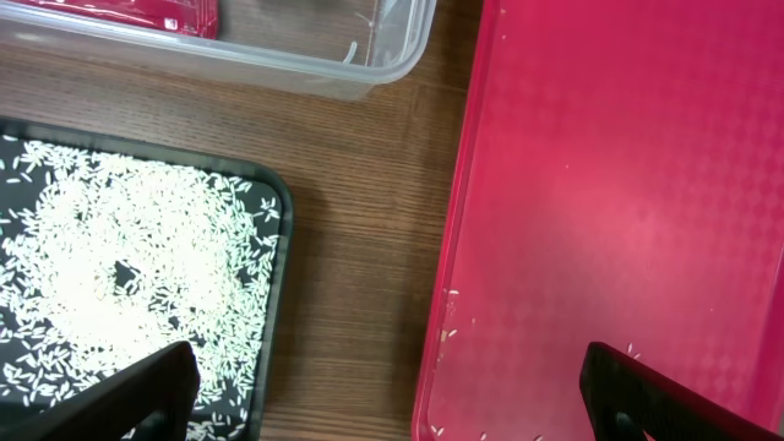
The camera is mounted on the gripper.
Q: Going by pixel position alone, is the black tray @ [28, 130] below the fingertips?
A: no
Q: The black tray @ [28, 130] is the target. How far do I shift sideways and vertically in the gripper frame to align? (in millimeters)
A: 195 millimeters to the left and 23 millimeters up
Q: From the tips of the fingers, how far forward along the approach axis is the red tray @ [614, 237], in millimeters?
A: around 181 millimeters
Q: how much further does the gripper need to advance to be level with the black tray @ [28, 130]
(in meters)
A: around 0.140 meters
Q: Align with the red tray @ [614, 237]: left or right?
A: right
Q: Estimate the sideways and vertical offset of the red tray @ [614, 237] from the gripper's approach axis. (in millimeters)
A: 160 millimeters to the right and 63 millimeters down
